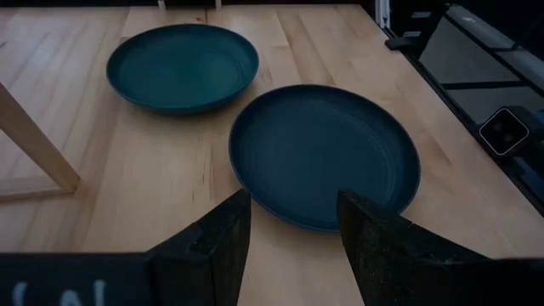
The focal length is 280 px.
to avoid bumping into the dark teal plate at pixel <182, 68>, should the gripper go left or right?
right

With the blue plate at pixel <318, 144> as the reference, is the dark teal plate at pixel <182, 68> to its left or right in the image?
left

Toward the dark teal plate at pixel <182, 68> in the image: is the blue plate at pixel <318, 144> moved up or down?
up

